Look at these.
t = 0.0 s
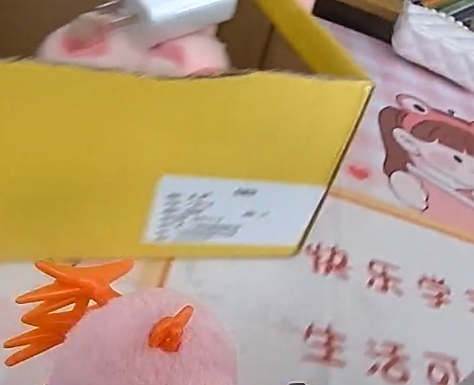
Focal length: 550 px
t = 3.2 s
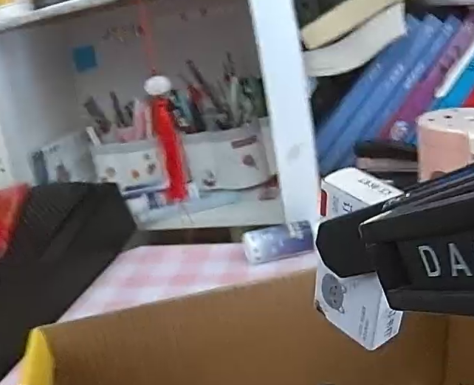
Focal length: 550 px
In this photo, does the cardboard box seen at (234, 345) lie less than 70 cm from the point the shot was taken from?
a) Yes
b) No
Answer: a)
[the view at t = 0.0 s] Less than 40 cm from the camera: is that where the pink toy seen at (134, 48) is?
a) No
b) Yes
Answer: b)
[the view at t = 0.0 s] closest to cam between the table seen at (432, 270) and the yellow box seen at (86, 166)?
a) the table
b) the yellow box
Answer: b)
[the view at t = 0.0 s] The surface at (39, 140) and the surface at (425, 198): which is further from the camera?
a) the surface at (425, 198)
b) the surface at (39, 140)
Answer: a)
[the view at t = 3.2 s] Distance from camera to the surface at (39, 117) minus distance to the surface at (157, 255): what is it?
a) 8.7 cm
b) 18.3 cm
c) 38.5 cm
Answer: b)
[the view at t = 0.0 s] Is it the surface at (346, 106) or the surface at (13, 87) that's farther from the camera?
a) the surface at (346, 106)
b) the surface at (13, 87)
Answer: a)
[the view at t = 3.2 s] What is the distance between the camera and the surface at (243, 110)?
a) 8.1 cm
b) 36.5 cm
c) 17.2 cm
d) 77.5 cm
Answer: d)
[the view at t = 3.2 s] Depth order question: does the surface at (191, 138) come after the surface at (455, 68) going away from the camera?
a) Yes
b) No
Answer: a)
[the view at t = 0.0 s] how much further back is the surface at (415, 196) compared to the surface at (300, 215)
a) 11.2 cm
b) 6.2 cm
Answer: a)
